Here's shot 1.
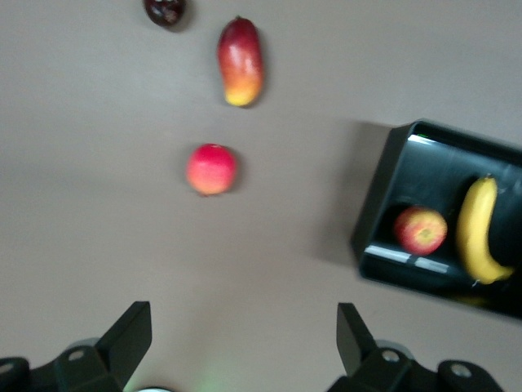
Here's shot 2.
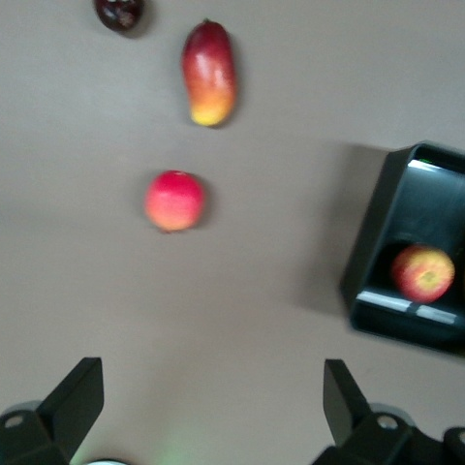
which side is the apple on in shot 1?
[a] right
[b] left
a
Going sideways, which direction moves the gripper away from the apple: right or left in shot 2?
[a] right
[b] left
b
